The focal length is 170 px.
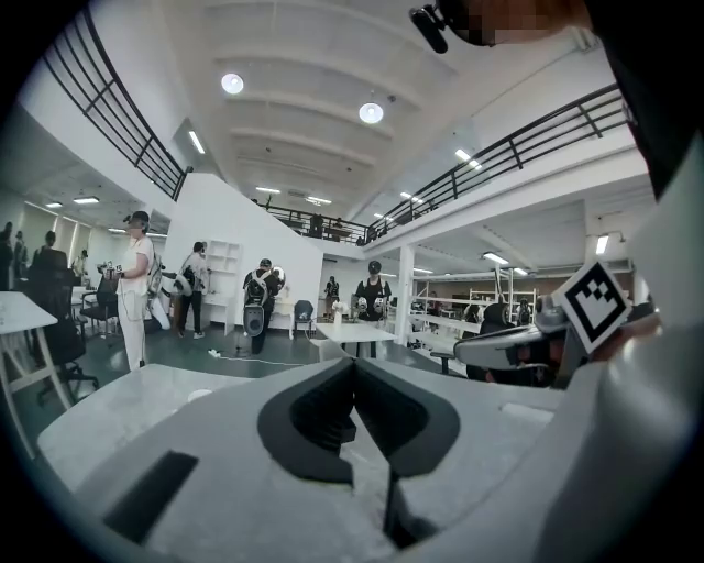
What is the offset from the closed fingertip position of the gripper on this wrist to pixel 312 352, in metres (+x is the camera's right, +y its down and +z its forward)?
(-0.734, 1.326, 2.749)

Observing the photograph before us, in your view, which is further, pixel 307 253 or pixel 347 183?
pixel 347 183

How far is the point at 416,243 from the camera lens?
382.6cm

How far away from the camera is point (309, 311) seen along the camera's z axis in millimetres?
3768

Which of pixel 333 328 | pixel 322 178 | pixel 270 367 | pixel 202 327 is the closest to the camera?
pixel 333 328

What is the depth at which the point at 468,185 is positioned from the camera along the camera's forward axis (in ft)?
9.157

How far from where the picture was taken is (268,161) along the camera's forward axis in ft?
18.139

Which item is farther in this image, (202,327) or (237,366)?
(202,327)

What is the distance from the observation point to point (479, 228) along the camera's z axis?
2.886 m

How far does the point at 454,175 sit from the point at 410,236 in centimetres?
174.4

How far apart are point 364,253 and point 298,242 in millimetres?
2961

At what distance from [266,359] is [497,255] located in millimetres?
5670

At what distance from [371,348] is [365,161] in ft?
22.009

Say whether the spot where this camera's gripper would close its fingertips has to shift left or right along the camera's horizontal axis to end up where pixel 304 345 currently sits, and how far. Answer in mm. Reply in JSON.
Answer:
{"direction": "left", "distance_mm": 971}

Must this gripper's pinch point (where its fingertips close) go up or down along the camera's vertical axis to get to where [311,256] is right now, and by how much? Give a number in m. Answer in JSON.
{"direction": "up", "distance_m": 0.577}

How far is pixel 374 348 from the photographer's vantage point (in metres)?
1.621

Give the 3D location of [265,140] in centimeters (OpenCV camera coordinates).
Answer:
(-312.1, -497.2, 453.6)

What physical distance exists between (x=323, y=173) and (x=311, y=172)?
1.731 feet

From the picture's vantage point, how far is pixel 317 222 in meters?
5.965

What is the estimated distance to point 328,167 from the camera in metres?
6.163

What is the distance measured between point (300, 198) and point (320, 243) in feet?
13.088

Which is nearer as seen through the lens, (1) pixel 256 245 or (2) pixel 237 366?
(2) pixel 237 366

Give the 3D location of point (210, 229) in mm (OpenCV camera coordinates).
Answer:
(-3178, -1092, 2974)

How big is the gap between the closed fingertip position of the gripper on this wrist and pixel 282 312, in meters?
3.837

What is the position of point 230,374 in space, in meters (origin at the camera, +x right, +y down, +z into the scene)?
(-1.551, 1.234, 1.652)

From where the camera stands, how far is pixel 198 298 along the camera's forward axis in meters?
2.278

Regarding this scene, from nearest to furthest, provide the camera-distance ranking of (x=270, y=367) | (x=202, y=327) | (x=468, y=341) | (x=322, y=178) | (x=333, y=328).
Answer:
1. (x=468, y=341)
2. (x=333, y=328)
3. (x=270, y=367)
4. (x=202, y=327)
5. (x=322, y=178)
